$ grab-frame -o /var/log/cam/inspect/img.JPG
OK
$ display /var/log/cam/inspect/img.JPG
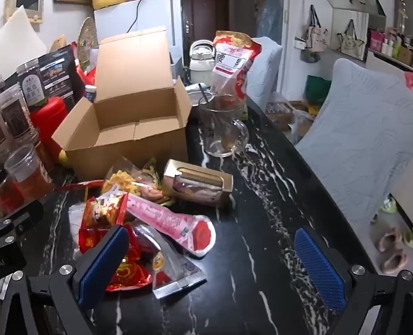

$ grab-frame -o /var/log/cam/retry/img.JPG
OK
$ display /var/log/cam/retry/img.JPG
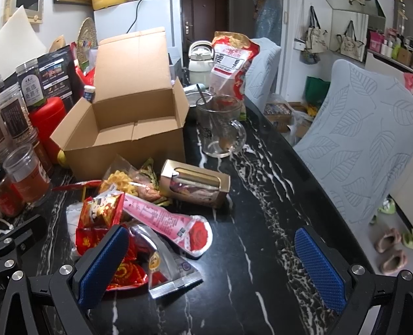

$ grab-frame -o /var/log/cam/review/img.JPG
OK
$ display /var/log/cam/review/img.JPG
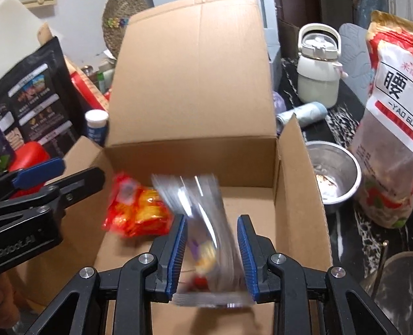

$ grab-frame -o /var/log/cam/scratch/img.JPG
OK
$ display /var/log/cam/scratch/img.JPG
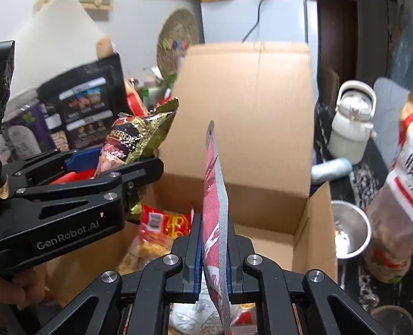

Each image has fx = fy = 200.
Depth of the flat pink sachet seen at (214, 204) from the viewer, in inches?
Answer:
Approximately 3.5 inches.
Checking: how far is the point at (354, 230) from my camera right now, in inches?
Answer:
Approximately 9.2 inches.
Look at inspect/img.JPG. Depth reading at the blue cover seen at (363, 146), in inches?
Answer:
Approximately 19.3 inches.
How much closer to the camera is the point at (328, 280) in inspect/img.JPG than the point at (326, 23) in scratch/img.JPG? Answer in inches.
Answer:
86.4 inches.
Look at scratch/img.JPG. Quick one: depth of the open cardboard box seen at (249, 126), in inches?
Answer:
Approximately 10.7 inches.
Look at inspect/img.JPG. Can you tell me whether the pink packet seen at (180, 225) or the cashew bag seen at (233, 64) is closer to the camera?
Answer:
The pink packet.
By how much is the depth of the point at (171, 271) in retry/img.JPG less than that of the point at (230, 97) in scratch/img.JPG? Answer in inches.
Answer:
3.2 inches.
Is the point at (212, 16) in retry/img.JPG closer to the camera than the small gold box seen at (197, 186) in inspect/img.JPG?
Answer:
No.
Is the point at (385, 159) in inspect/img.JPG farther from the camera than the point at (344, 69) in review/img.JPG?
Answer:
No.
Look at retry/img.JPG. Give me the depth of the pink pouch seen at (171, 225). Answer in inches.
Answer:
Approximately 10.4 inches.
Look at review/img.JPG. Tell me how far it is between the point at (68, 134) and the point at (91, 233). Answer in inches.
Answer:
Approximately 6.2 inches.
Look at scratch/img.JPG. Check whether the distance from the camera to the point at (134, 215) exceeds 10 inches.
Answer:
No.
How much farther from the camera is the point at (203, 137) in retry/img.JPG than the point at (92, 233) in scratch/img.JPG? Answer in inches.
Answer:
12.2 inches.
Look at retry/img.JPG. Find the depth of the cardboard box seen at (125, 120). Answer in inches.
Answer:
Approximately 20.9 inches.
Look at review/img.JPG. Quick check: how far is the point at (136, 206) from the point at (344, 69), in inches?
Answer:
Approximately 27.9 inches.
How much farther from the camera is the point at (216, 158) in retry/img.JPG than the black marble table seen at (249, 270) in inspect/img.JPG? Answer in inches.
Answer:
7.1 inches.
